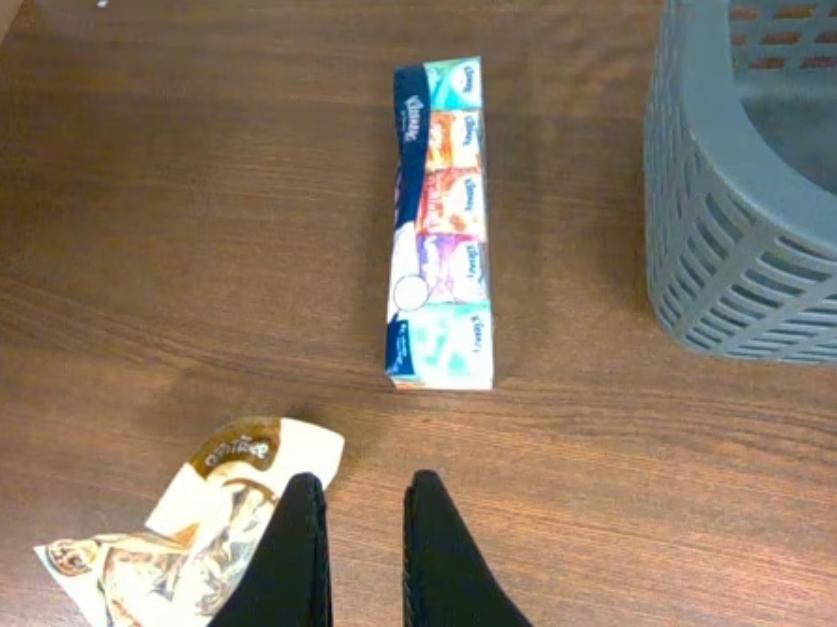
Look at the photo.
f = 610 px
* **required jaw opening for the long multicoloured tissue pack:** 6.7 cm
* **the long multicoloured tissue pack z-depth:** 42.9 cm
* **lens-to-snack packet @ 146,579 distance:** 40.3 cm
